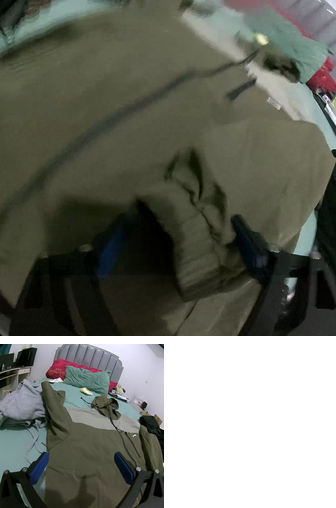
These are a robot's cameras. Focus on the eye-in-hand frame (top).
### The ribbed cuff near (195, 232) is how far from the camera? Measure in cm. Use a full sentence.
The photo places the ribbed cuff near (195, 232) at a depth of 9.8 cm.

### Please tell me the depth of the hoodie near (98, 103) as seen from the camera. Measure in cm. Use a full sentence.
The estimated depth of the hoodie near (98, 103) from the camera is 12.9 cm.

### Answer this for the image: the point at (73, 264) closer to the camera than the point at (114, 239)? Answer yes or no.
yes

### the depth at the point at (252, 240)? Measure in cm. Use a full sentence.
Seen from the camera, the point at (252, 240) lies at a depth of 7.6 cm.

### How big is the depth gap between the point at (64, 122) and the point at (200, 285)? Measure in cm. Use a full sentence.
From the viewpoint, the point at (64, 122) is farther than the point at (200, 285) by approximately 3.3 cm.

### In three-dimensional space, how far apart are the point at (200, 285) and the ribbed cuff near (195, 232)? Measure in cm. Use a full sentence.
As the crow flies, the point at (200, 285) to the ribbed cuff near (195, 232) is 3.9 cm.

